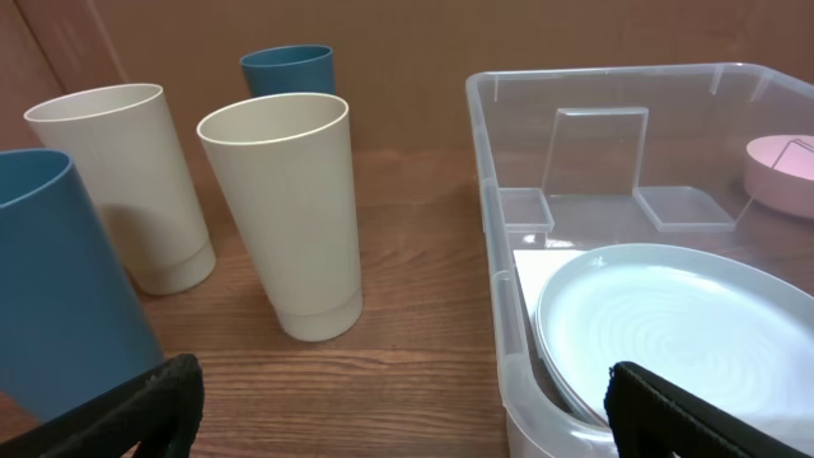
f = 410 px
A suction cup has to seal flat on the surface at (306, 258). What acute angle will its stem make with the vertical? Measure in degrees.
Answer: 86
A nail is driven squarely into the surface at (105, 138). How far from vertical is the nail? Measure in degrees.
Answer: 85
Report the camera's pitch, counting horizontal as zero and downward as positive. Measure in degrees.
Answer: 34
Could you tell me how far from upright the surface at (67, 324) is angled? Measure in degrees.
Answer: 2
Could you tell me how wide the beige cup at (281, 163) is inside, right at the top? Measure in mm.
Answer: 82
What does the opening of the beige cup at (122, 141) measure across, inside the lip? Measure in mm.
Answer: 75
